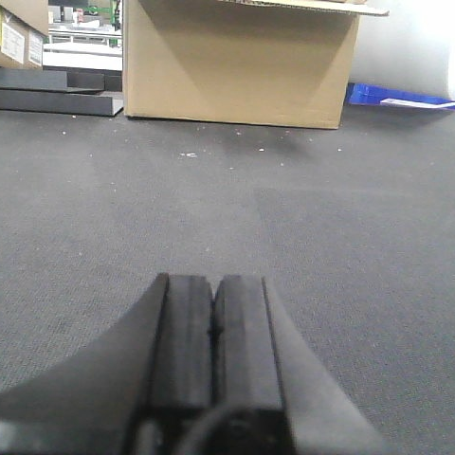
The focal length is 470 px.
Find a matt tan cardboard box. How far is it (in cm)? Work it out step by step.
Pixel: (264, 62)
Endpoints: (124, 52), (350, 66)
Span in the image = √((350 - 124)² + (66 - 52)²) = 226 px
Actual span ≈ 44.0 cm
Depth = focal length × actual span / span in the image = 470 × 44.0 / 226 = 91.5 cm
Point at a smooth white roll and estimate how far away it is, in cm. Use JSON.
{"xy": [427, 49], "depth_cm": 102.0}
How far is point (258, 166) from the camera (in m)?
0.697
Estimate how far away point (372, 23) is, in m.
1.063
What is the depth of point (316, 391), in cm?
7.3
